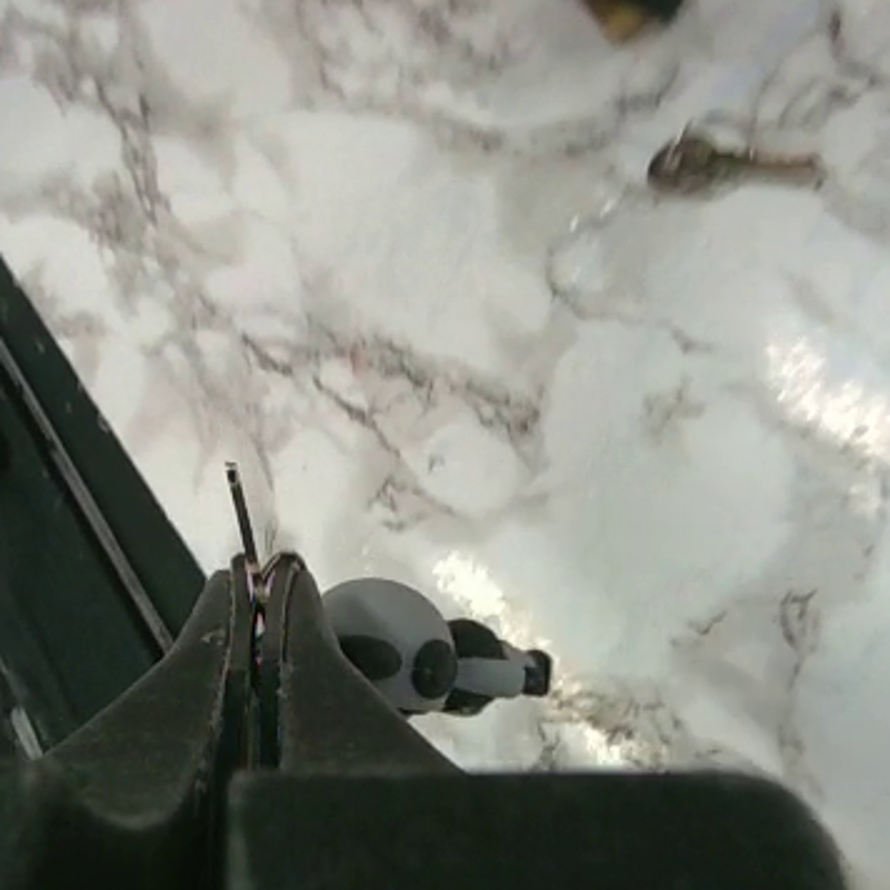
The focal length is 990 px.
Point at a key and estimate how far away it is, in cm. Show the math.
Location: (693, 166)
Opposite edges: (651, 163), (821, 163)
Apparent span = 821 - 651 = 170 px
Real span ≈ 4.3 cm
Distance = focal length × real span / apparent span = 990 × 4.3 / 170 = 25.0 cm
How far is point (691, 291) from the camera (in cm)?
25.7
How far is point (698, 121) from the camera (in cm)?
26.7
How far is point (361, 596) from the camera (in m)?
0.165
